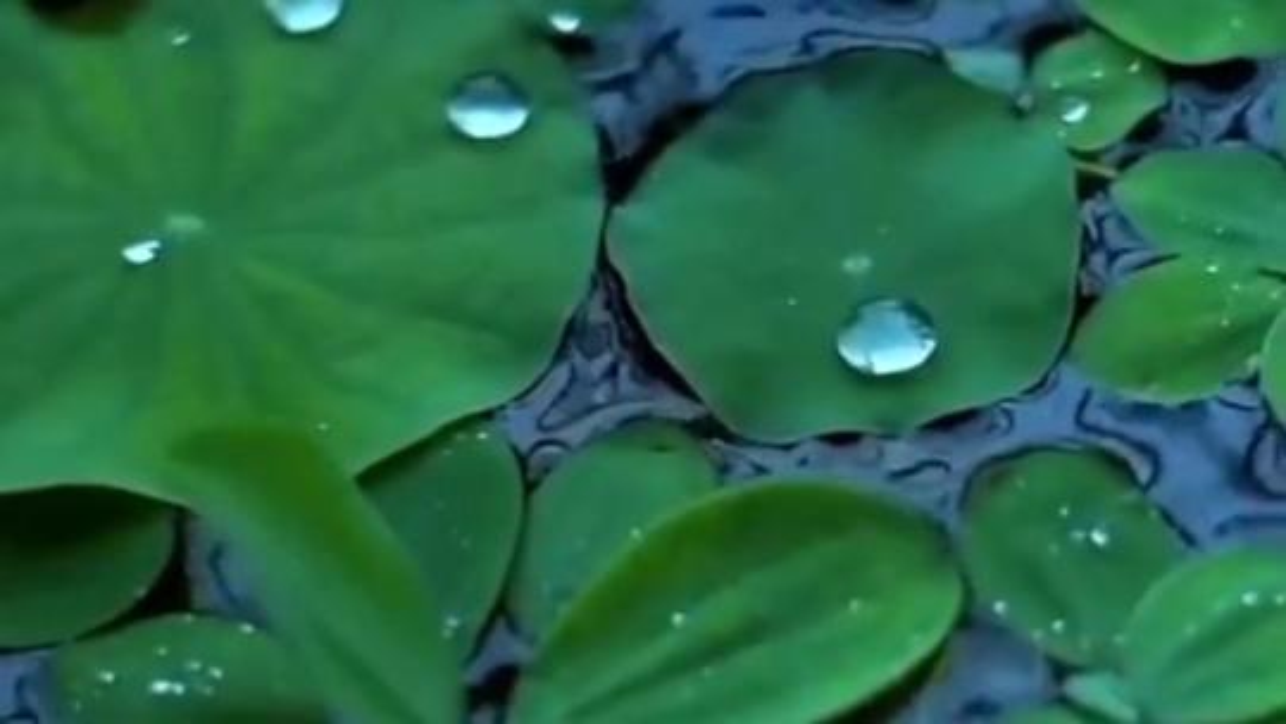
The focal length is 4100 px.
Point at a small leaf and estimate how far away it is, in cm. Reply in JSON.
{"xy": [456, 520], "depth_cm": 63.2}
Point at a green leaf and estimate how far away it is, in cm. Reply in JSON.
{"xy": [853, 248], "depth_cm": 65.5}
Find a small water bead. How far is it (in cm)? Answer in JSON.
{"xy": [887, 339], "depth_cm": 65.0}
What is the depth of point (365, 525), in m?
0.608
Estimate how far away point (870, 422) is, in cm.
64.5
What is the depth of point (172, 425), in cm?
63.3
